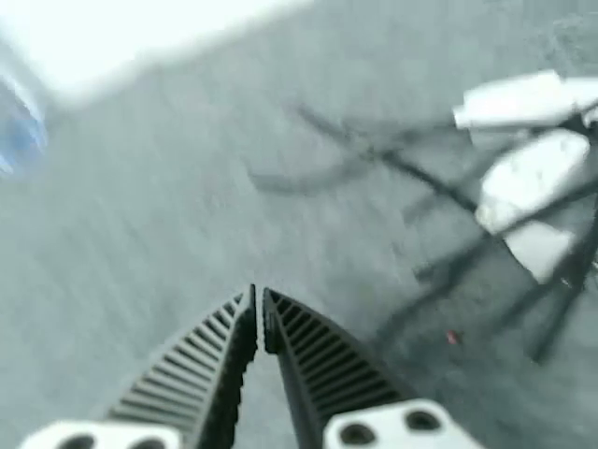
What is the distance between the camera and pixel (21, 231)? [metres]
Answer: 0.349 metres
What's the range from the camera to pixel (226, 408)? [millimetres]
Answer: 91 millimetres
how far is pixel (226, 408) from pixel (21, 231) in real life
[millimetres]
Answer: 336 millimetres
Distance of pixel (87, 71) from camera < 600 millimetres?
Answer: yep
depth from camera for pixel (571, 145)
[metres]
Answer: 0.209 metres
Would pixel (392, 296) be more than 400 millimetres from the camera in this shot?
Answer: nope
